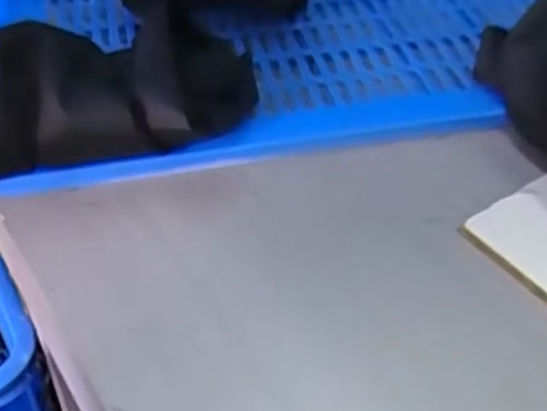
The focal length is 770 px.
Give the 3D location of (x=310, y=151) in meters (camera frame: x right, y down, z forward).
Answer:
(0.028, -0.042, 0.603)

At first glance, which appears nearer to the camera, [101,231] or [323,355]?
[323,355]

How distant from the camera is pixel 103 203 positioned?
0.57 metres

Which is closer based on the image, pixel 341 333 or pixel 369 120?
pixel 341 333

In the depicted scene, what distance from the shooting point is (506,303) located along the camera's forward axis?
50.8 centimetres

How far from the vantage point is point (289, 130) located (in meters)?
0.61

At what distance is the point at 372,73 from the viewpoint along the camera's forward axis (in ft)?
2.20

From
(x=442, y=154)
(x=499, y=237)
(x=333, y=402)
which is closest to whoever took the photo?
(x=333, y=402)

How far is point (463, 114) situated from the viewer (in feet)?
2.05

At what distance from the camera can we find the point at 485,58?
63.6 centimetres

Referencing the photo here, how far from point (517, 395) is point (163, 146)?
290 mm

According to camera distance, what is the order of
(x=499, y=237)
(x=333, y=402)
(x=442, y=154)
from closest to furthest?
(x=333, y=402), (x=499, y=237), (x=442, y=154)

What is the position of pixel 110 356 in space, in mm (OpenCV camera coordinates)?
(-100, 92, 474)

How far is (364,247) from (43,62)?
0.837 ft

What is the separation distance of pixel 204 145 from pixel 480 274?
0.715ft

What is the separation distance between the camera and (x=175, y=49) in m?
0.60

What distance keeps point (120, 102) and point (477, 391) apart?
0.30m

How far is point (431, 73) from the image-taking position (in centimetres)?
67.2

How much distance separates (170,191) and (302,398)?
0.19 metres

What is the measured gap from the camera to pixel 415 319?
19.83 inches

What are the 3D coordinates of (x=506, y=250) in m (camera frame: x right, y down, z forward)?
(0.154, 0.029, 0.529)

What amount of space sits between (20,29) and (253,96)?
18.9 cm
